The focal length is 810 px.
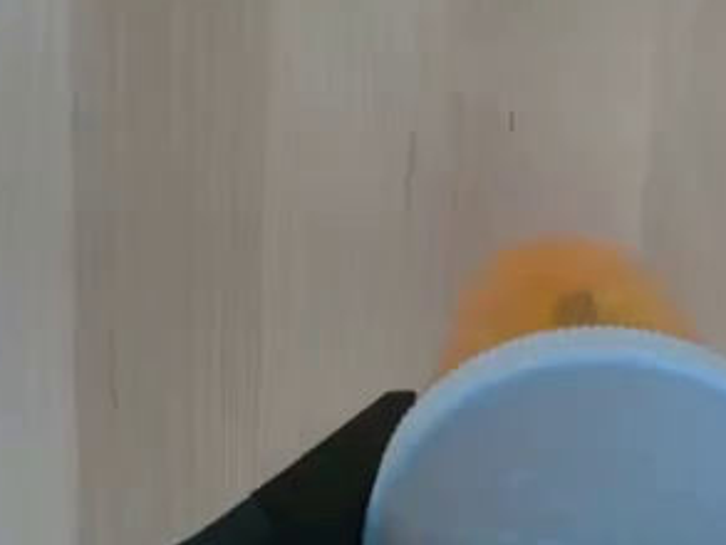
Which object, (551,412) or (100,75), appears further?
(100,75)

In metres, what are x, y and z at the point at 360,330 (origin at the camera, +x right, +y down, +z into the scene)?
(0.000, 0.015, 0.204)

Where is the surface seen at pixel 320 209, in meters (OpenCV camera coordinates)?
(-0.009, -0.016, 0.202)

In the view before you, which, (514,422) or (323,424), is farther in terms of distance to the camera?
(323,424)

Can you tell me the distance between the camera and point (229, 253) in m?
0.207

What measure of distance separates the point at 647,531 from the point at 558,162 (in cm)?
13.8

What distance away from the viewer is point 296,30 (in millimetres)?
198

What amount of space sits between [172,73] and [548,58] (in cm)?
9.1

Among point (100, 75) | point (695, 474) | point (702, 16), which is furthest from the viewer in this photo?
point (100, 75)

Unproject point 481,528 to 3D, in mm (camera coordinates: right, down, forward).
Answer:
(10, 22, 67)

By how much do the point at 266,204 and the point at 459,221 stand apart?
4.8cm

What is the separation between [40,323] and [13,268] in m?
0.015

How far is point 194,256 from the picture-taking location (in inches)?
8.21

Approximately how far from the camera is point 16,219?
0.703ft

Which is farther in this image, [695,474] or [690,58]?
[690,58]

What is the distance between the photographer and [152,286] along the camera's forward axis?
21.1 centimetres

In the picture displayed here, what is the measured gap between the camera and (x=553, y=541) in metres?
0.066

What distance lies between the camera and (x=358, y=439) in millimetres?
89

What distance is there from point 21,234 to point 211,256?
4.8cm

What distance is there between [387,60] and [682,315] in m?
0.096

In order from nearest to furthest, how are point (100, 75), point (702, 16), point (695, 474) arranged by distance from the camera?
point (695, 474) → point (702, 16) → point (100, 75)

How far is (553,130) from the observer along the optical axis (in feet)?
0.626

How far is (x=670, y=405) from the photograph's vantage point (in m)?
0.063
